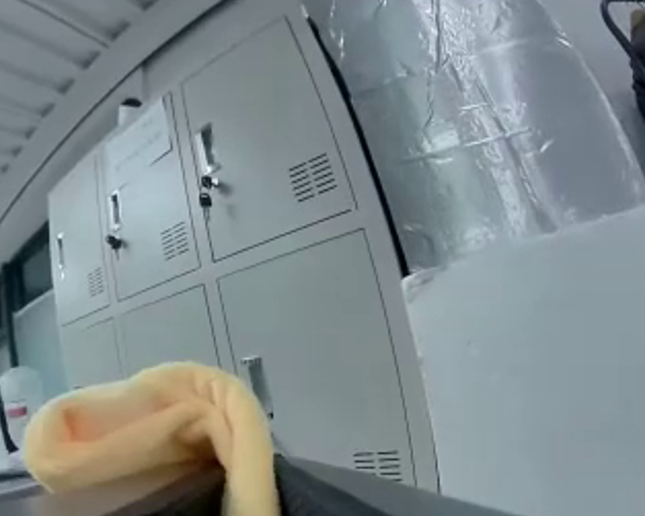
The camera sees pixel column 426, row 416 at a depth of 39.4cm.
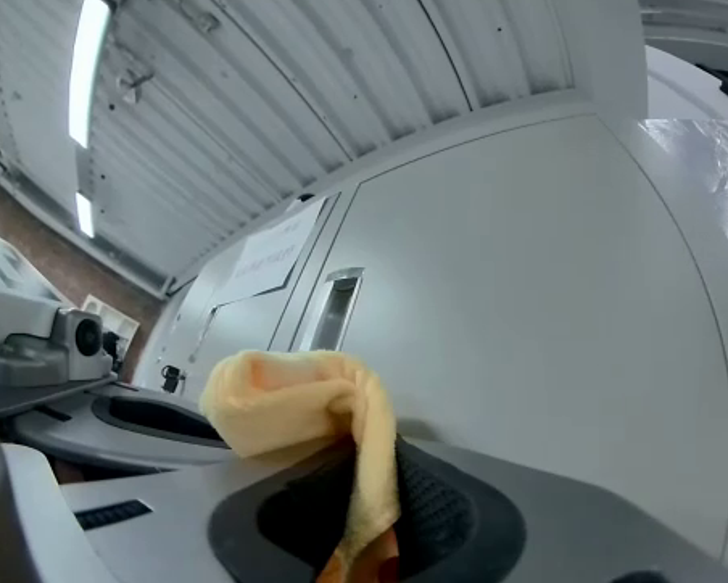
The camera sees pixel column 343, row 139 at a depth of 133.0cm.
